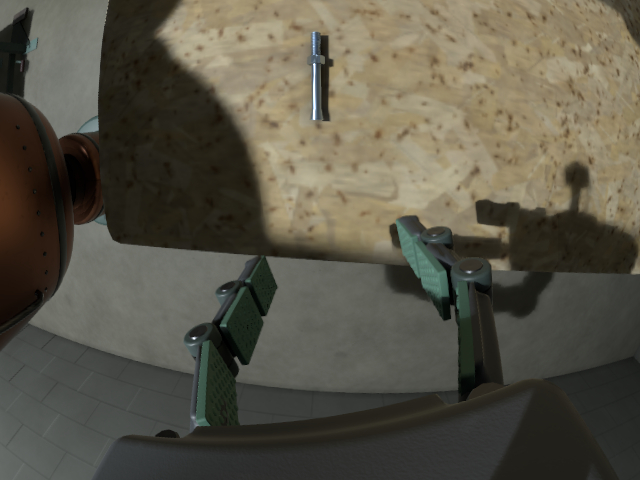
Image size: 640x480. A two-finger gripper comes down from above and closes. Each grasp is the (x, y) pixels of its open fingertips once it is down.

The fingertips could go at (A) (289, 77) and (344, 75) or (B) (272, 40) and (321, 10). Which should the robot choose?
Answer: A

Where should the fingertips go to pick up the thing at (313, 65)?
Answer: [[299, 76], [334, 76]]

